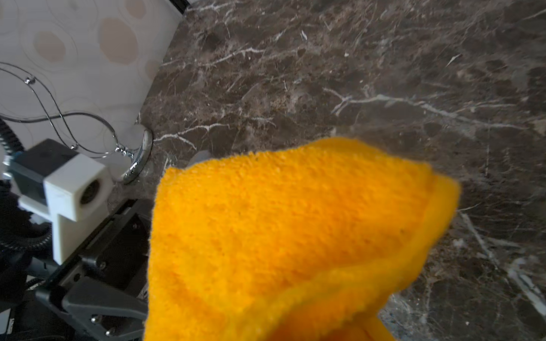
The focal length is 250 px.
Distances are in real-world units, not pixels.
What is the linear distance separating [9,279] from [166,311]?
0.790 feet

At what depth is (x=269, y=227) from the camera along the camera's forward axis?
0.07 meters

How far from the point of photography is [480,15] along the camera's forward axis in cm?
30.7

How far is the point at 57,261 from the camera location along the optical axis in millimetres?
192

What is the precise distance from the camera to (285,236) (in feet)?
0.24

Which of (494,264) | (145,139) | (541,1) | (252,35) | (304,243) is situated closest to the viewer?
(304,243)

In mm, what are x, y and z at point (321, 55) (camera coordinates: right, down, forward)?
(76, -171, 415)

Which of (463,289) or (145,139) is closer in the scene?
(463,289)

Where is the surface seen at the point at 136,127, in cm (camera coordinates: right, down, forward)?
(-35.1, -10.2, 63.9)

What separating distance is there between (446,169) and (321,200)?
10.03 inches

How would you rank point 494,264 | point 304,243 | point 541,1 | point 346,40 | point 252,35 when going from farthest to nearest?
point 252,35
point 346,40
point 541,1
point 494,264
point 304,243

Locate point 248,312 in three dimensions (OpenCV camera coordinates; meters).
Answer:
(-0.007, 0.037, 0.069)

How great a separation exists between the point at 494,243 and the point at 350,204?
238mm

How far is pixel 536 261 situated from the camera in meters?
0.21

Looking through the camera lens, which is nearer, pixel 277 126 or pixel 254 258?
pixel 254 258

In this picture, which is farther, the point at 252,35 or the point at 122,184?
the point at 122,184

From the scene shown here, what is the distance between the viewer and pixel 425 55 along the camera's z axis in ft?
1.06

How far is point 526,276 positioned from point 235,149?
37.7 centimetres

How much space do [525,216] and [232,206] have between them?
0.900ft

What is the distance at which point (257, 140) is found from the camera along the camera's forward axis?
42.2cm

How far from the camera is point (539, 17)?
275mm

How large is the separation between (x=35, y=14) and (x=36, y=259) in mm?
611

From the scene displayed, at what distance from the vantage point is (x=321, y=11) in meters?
0.45
